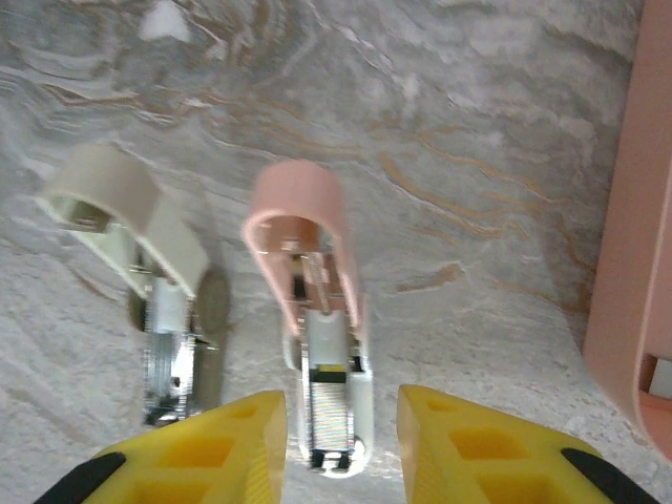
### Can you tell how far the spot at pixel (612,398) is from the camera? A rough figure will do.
Depth: 11 cm.

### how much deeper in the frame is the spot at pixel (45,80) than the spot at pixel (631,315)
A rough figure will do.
7 cm, approximately.

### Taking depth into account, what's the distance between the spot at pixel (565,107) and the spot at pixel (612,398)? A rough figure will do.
About 10 cm apart.

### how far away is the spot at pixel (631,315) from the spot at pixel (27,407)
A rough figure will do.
Just about 22 cm.

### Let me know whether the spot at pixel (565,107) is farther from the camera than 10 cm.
Yep.

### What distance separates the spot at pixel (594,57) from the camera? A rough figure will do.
Depth: 14 cm.

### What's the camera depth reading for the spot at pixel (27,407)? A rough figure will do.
The spot at pixel (27,407) sits about 17 cm away.

